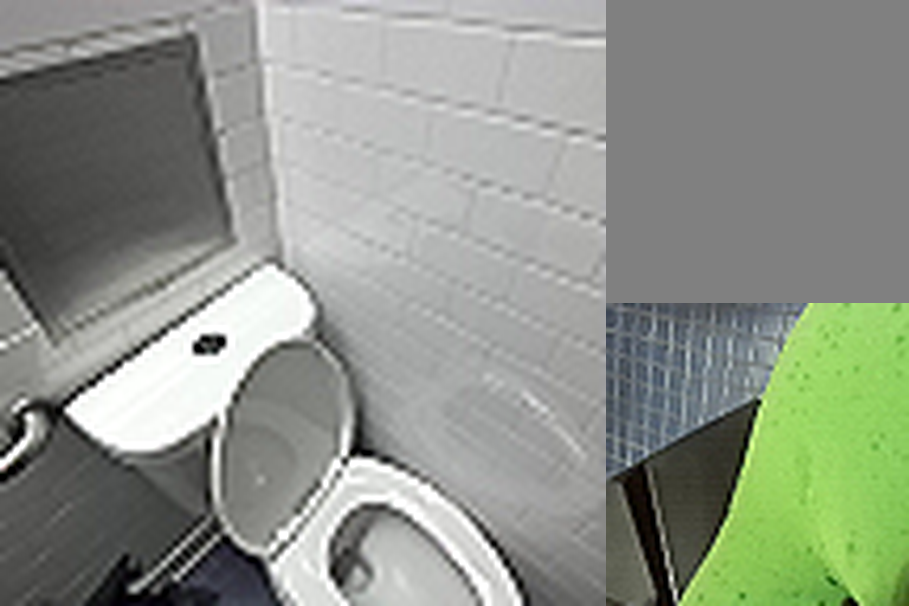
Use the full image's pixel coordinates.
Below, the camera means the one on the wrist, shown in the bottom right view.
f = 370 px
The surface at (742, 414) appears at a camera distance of 432 mm.
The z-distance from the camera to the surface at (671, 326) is 797 mm.
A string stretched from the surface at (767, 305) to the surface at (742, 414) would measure 330 mm.
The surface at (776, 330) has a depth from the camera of 670 mm.
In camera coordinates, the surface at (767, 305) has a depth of 670 mm.
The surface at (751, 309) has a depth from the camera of 689 mm.
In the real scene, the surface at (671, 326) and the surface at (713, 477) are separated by 427 mm, point to point.
